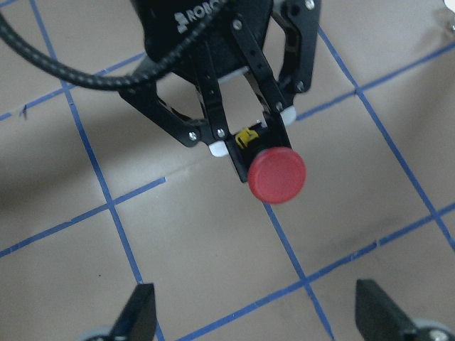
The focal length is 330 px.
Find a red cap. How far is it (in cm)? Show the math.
Pixel: (277, 174)
Edge pixels: (248, 175), (306, 175)
Size in the image = 306 - 248 = 58 px
True size ~ 4.1 cm
Depth = focal length * true size / size in the image = 330 * 4.1 / 58 = 23.3 cm
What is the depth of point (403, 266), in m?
0.528
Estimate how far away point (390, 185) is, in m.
0.564
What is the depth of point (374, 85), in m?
0.616
